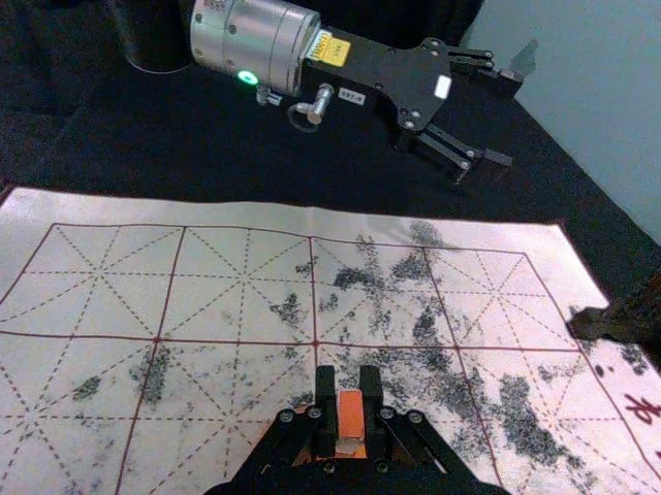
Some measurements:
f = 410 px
**What's the grasp width for the yellow sticker?**
23 millimetres

